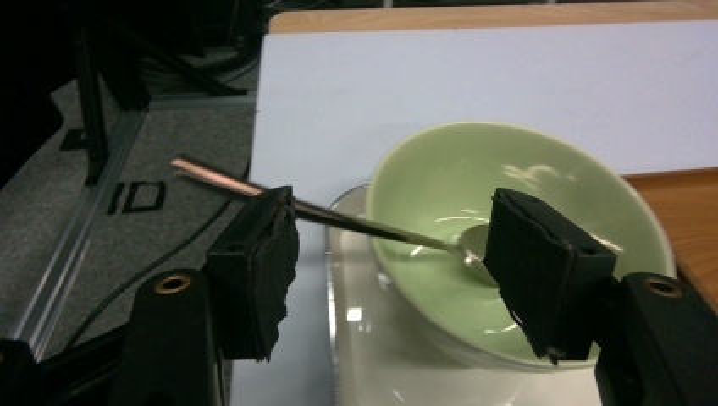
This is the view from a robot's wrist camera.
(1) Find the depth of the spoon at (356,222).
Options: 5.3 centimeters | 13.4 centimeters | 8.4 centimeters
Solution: 13.4 centimeters
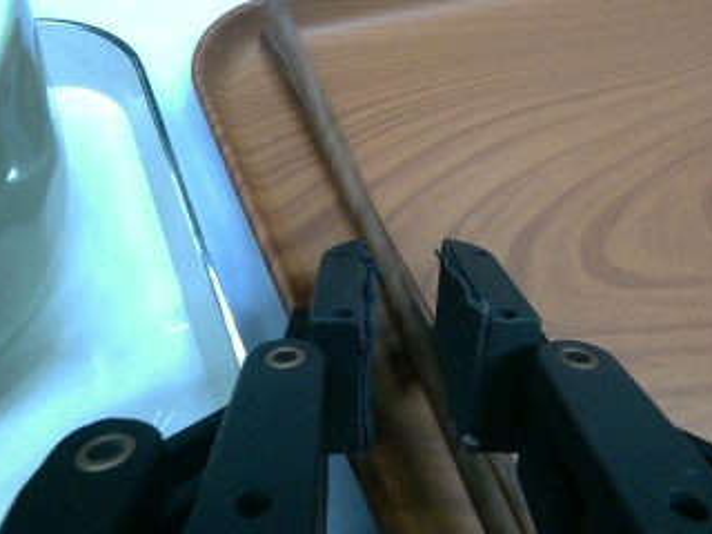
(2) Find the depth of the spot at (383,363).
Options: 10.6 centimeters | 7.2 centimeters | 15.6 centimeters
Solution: 10.6 centimeters
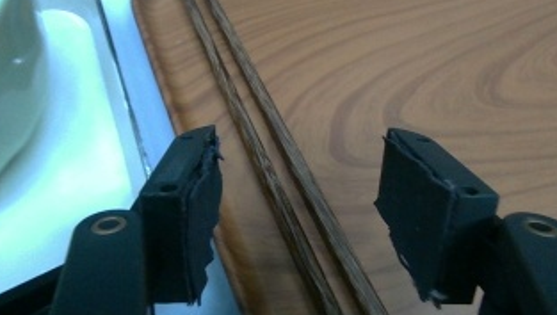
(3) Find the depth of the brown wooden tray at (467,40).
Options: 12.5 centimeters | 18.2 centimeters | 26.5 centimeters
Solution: 18.2 centimeters
